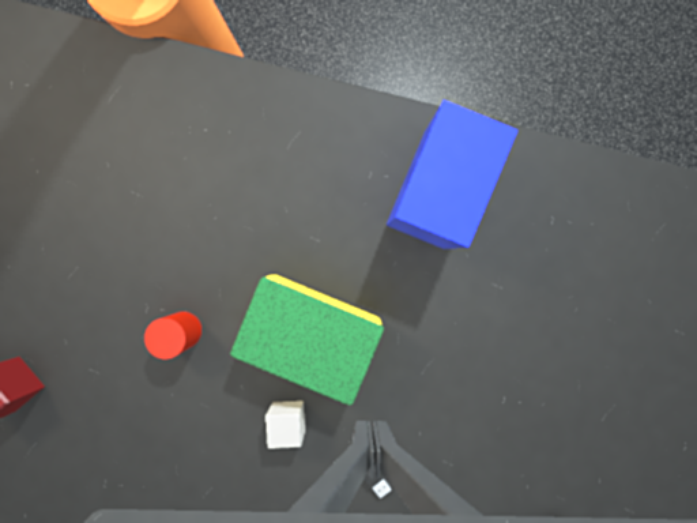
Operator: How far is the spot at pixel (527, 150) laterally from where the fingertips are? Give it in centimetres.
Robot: right by 14.5
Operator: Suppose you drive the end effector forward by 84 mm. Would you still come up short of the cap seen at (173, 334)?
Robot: yes
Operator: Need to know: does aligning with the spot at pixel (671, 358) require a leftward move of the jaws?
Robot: no
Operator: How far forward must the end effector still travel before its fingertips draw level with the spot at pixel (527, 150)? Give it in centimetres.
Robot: 15.8
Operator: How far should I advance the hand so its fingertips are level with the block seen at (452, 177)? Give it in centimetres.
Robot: 9.5
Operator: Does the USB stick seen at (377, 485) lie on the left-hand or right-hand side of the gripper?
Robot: right
